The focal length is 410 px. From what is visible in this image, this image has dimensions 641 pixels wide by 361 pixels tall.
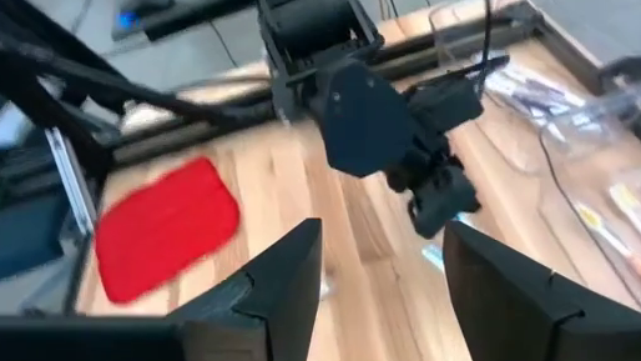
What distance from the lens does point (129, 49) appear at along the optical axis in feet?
9.01

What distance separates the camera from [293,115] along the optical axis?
640 millimetres

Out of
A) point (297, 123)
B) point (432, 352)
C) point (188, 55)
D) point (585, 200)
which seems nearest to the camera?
point (432, 352)

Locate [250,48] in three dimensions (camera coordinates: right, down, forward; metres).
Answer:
(-0.389, -0.736, 2.246)

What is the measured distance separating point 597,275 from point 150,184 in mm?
597

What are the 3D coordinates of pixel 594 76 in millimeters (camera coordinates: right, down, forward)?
(365, -138, 509)

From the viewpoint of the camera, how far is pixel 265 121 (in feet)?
2.15

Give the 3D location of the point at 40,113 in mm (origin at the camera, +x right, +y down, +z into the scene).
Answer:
(-384, -93, 573)

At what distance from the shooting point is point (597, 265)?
15.06 inches

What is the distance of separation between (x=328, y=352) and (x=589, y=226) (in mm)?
300

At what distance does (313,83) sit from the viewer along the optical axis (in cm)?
29.3

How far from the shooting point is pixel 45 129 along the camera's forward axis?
0.59 m

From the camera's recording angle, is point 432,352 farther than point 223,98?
No

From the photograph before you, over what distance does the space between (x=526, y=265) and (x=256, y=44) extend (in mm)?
2347

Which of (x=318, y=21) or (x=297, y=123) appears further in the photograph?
(x=297, y=123)

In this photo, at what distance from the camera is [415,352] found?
38.5cm

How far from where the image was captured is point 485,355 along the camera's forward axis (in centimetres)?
8.0

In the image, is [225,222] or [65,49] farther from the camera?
[65,49]

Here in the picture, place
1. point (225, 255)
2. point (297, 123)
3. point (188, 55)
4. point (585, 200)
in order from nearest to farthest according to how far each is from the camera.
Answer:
point (585, 200)
point (225, 255)
point (297, 123)
point (188, 55)

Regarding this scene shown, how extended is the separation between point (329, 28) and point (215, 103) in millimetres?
435

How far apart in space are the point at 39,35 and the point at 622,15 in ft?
7.63

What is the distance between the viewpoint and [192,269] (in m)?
0.52

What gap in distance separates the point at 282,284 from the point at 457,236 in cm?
4.7
